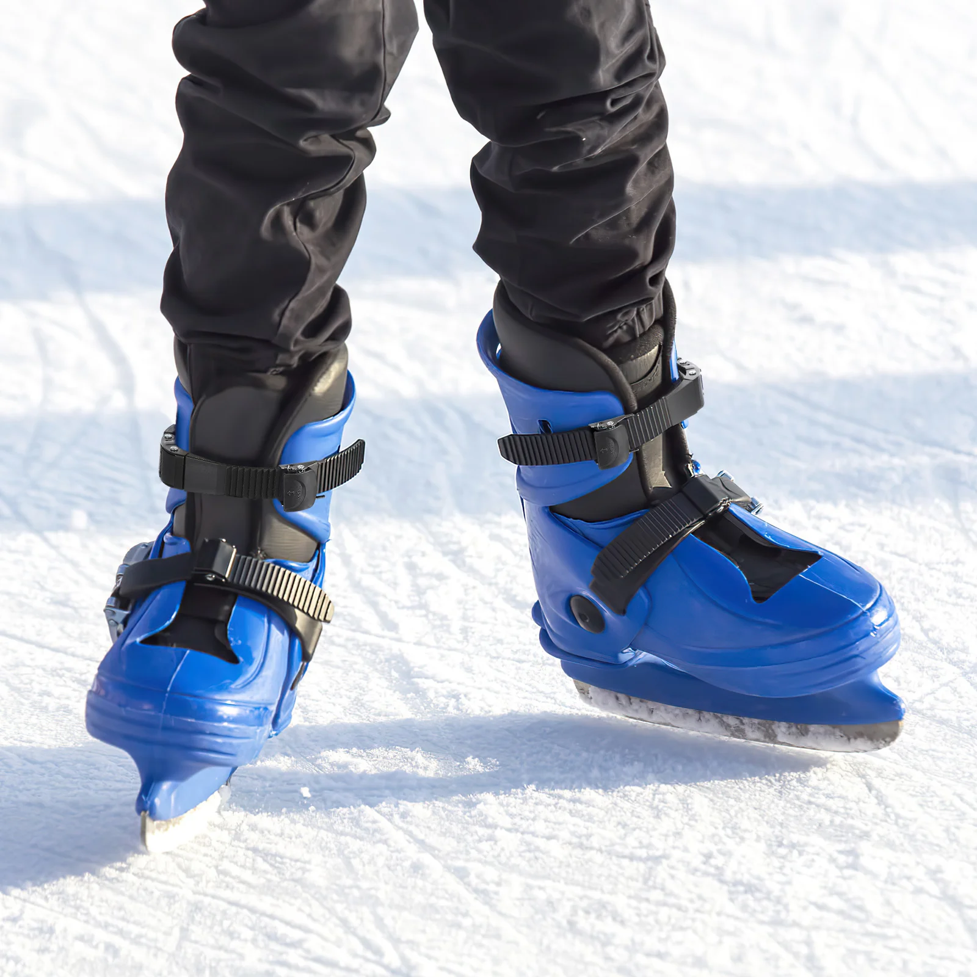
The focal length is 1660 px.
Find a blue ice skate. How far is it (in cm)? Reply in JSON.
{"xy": [223, 592], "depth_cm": 103.1}
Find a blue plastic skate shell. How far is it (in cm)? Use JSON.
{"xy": [203, 688], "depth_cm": 97.8}
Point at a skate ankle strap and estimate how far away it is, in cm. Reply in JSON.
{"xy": [242, 582], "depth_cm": 102.4}
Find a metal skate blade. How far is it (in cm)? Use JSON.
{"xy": [747, 726], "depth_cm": 111.7}
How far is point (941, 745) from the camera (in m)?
1.146
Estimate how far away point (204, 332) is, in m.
1.026
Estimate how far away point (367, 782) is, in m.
1.097
